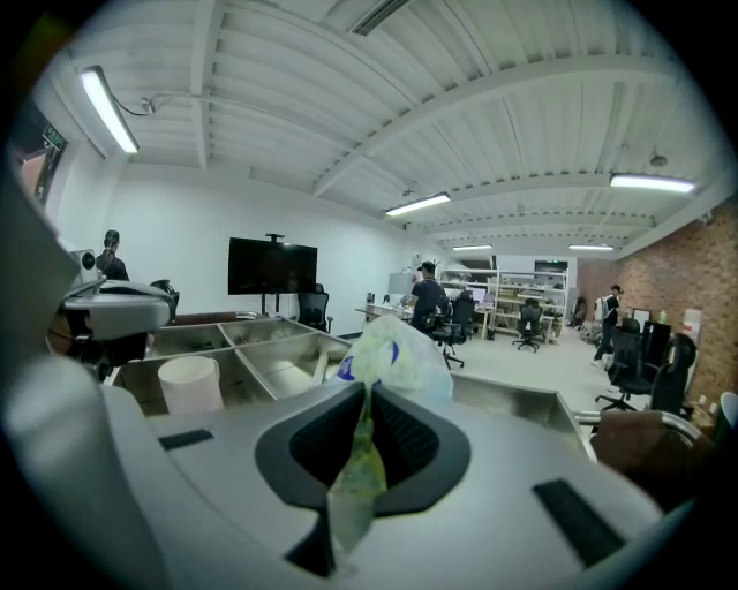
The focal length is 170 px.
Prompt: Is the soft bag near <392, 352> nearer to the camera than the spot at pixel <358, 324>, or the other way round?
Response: soft bag near <392, 352>

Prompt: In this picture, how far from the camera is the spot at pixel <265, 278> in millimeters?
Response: 2172

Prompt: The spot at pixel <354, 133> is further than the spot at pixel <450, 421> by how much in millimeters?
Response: 1540

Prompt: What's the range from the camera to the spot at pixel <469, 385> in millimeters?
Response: 257

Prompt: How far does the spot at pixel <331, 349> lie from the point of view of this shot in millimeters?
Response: 467

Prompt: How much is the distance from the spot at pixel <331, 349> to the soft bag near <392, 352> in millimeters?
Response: 395

